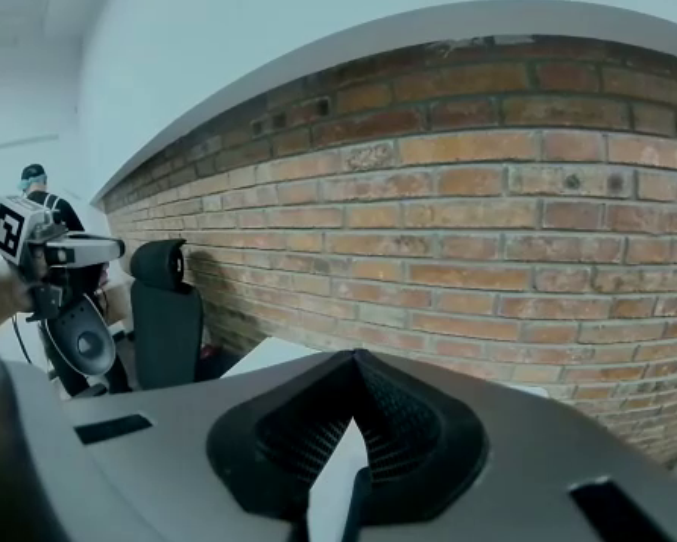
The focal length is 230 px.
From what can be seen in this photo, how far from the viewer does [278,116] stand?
0.45 m

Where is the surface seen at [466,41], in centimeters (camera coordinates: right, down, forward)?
(20.6, -36.9, 23.0)

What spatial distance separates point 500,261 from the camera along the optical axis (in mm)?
359

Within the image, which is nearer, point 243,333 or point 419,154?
point 419,154

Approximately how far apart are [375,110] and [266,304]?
2.032 feet

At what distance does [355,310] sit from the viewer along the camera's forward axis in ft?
1.83

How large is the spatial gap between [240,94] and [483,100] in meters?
0.47

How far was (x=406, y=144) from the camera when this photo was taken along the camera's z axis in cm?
35.8

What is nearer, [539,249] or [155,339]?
[539,249]

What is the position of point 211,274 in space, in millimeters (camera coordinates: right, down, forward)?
(-486, 20, 833)

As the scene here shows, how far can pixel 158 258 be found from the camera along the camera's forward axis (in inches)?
25.33

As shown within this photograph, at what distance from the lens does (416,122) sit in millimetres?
332

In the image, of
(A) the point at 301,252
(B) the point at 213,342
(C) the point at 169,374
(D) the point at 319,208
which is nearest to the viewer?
(D) the point at 319,208

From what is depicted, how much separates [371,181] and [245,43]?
34.7 cm

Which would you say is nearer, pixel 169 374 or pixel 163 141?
pixel 163 141

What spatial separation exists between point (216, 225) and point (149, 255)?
272 millimetres

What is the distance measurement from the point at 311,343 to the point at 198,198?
621 millimetres

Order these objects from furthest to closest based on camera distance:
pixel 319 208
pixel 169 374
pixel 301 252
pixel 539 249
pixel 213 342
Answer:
pixel 213 342 > pixel 169 374 > pixel 301 252 > pixel 319 208 > pixel 539 249

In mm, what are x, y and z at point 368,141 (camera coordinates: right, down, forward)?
(54, -242, 386)

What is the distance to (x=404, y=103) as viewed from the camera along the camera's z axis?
0.33 metres

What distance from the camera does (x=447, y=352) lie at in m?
0.49

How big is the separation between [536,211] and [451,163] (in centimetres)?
17.0

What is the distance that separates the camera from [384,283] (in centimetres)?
49.1
